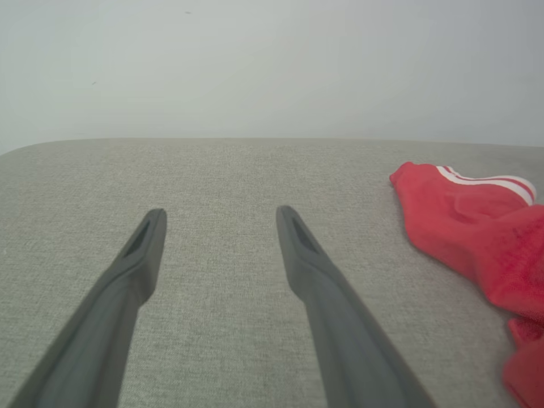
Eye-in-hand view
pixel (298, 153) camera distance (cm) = 37.1
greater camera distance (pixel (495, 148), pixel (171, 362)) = pixel (495, 148)
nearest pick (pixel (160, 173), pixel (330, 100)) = pixel (160, 173)
